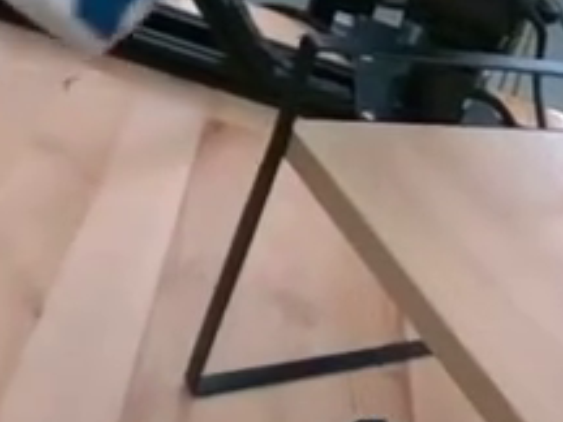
[request] Distance from the surface at (x=329, y=6) to the surface at (x=19, y=37)?
[A] 13.3 cm [B] 7.3 cm [C] 24.2 cm [D] 44.0 cm
[reply] [D] 44.0 cm
[request] how far apart the surface at (x=423, y=253) and the surface at (x=371, y=66)
[A] 71.2 cm [B] 188.2 cm [C] 43.8 cm [D] 115.8 cm
[reply] [C] 43.8 cm
[request] How far into the scene is the surface at (x=19, y=37), counting from the camera?
[A] 62.0 cm [B] 126.5 cm [C] 30.4 cm
[reply] [A] 62.0 cm
[request] Give the depth of the surface at (x=371, y=66) relative to the camera.
[A] 116.7 cm [B] 333.3 cm [C] 197.2 cm [D] 69.1 cm
[reply] [D] 69.1 cm
[request] Quick one: depth of the surface at (x=423, y=253)?
[A] 27.3 cm [B] 12.7 cm
[reply] [A] 27.3 cm
[request] What's the depth of the surface at (x=407, y=102) in this frame?
[A] 105.2 cm [B] 66.1 cm
[reply] [B] 66.1 cm
